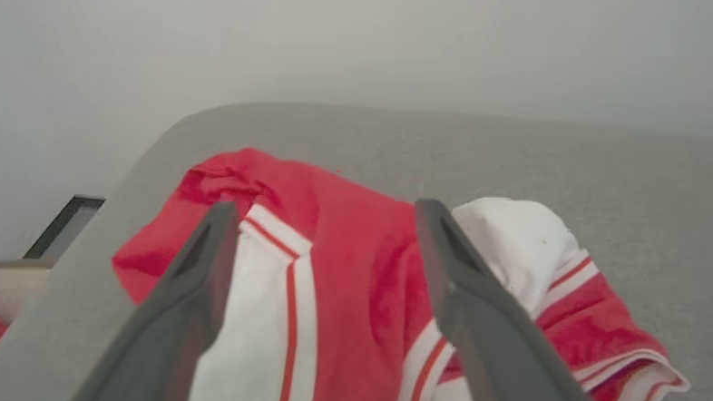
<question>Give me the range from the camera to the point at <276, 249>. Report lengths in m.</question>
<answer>The camera is 0.218 m from the point at <276, 249>.</answer>
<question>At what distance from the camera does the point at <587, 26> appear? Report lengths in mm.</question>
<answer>467 mm from the camera.</answer>
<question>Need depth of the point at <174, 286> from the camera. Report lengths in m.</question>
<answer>I'd estimate 0.082 m.</answer>
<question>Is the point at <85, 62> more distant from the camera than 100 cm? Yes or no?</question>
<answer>No.</answer>
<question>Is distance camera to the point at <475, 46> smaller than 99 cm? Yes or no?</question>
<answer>Yes.</answer>
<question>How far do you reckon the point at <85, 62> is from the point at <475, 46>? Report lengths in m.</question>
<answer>Looks like 0.519 m.</answer>
